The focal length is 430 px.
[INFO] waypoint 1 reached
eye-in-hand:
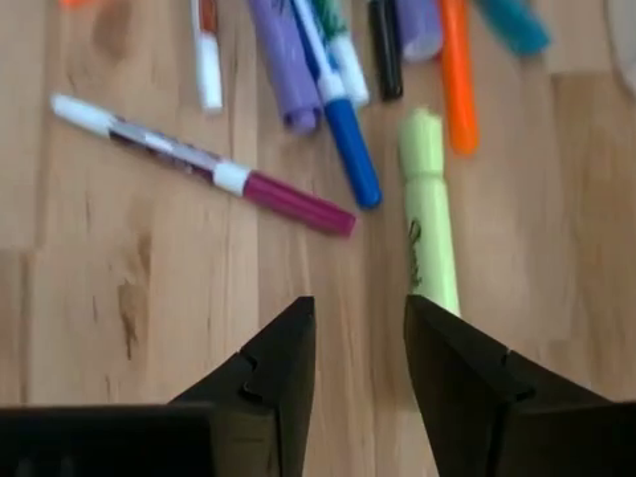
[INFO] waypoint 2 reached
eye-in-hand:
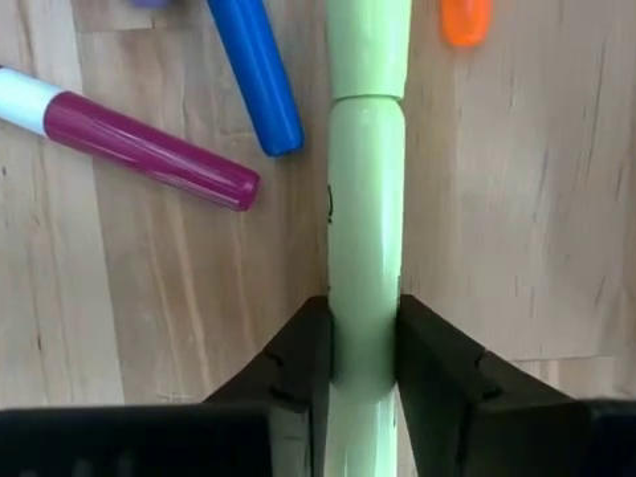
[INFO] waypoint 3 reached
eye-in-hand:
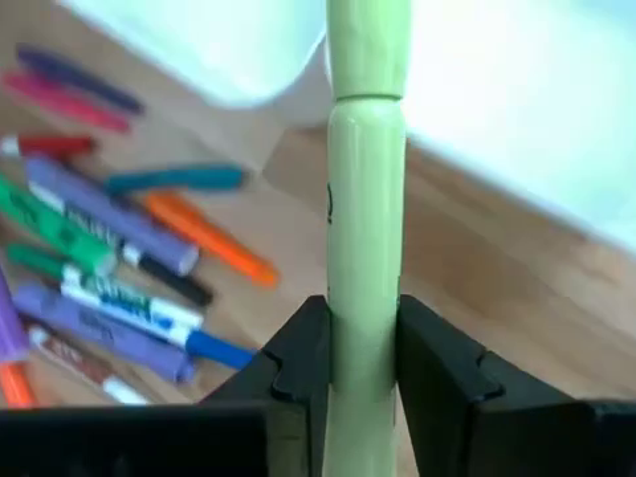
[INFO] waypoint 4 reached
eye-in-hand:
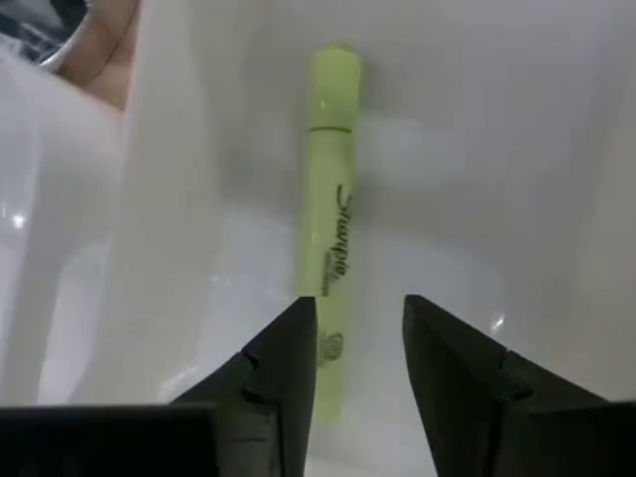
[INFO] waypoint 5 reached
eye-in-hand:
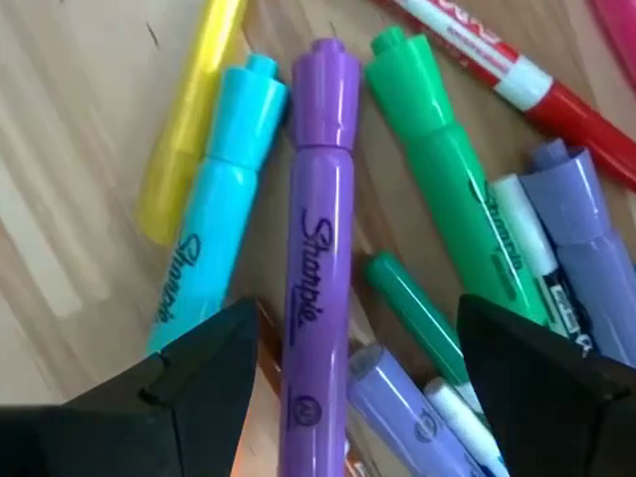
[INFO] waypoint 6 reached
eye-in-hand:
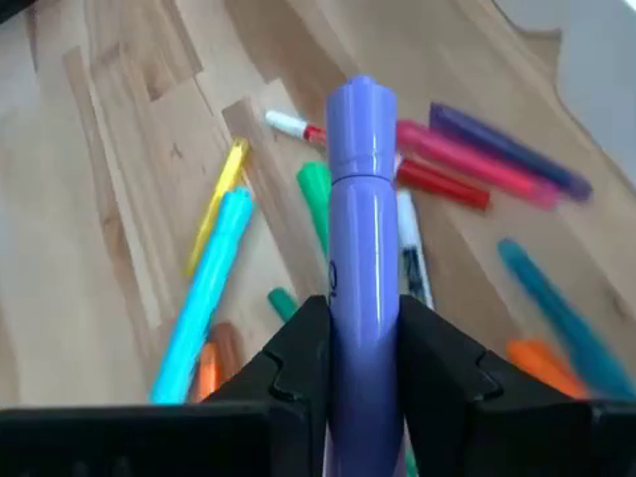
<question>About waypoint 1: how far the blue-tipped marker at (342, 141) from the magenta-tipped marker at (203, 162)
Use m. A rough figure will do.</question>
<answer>The distance is about 0.06 metres.</answer>
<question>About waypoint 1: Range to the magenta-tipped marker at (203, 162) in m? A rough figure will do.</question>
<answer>Estimated at 0.17 metres.</answer>
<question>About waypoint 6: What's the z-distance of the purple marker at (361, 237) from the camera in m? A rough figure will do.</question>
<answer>Looks like 0.10 metres.</answer>
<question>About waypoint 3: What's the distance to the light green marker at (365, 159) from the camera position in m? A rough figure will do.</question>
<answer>I'd say 0.09 metres.</answer>
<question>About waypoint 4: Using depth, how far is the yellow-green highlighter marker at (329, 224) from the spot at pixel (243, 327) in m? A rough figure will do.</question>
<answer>I'd say 0.06 metres.</answer>
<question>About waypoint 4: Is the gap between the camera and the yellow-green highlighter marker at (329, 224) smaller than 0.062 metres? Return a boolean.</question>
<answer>False</answer>
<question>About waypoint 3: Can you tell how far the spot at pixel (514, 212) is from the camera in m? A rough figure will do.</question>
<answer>I'd estimate 0.20 metres.</answer>
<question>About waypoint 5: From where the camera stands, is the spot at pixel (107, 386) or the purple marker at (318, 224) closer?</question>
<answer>The nearer one is the spot at pixel (107, 386).</answer>
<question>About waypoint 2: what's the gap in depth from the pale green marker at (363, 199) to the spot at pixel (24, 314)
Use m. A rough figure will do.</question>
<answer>It's 0.02 metres farther away.</answer>
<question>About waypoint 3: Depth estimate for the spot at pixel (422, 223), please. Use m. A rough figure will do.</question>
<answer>I'd estimate 0.21 metres.</answer>
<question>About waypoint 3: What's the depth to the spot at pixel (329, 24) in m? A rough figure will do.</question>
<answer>0.09 metres.</answer>
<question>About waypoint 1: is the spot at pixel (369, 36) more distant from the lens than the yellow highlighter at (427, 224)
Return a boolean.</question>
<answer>True</answer>
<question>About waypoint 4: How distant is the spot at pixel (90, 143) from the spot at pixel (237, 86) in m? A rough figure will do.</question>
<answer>0.06 metres</answer>
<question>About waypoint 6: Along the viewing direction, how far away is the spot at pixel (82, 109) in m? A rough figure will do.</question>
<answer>Maybe 0.32 metres.</answer>
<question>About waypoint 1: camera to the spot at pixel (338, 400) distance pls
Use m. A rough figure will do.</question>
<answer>Looks like 0.17 metres.</answer>
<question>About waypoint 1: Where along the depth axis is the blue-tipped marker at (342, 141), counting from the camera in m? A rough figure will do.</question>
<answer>The blue-tipped marker at (342, 141) sits about 0.18 metres away.</answer>
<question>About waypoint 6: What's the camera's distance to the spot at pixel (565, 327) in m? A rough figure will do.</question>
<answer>It's about 0.18 metres away.</answer>
